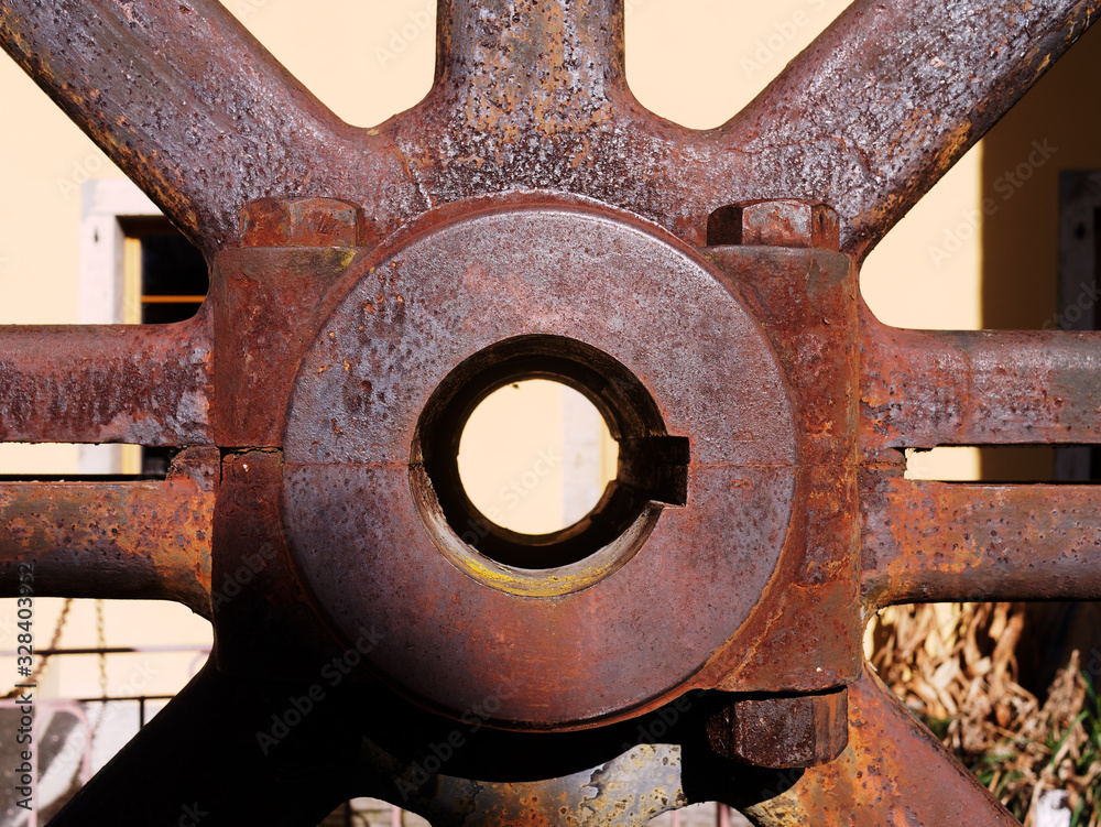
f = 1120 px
**Determine whether the bolt at (783, 729) is located at a distance greater than 30 centimetres from the camera.**
yes

**Determine whether the surface at (856, 31) is located at a distance greater than 100 centimetres from the camera.**
no

**Determine whether the surface at (89, 525) is located at a distance greater than 100 centimetres from the camera.**
no

**Determine whether the surface at (551, 257) is located at a distance greater than 21 centimetres from the camera.**
yes

**Determine whether the surface at (640, 688) is located at a distance greater than 86 centimetres from the camera.**
no

**Checking: how far is the surface at (640, 688) from the bolt at (783, 729)?**
6.2 centimetres

